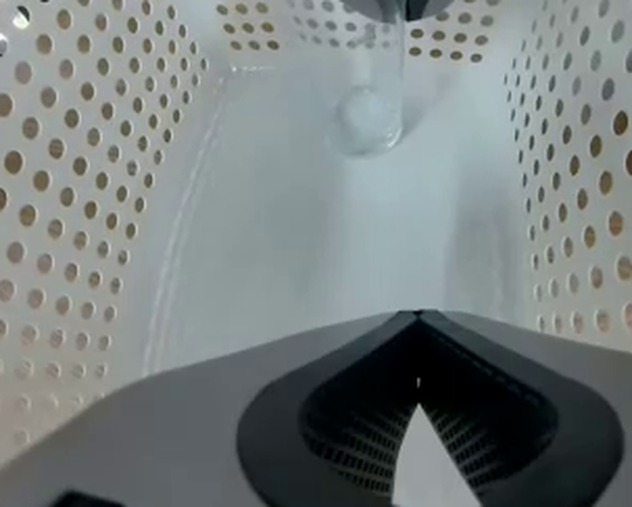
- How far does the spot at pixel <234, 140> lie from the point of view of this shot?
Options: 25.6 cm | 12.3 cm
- 25.6 cm
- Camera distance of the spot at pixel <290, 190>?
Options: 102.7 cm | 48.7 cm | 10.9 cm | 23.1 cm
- 23.1 cm
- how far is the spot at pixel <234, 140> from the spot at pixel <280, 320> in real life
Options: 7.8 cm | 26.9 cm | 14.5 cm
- 14.5 cm
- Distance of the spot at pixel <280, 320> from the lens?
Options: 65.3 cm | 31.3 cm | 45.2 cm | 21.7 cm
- 21.7 cm
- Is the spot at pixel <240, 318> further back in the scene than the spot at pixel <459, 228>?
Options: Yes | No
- Yes
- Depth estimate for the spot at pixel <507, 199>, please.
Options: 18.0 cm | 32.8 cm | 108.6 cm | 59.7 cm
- 18.0 cm
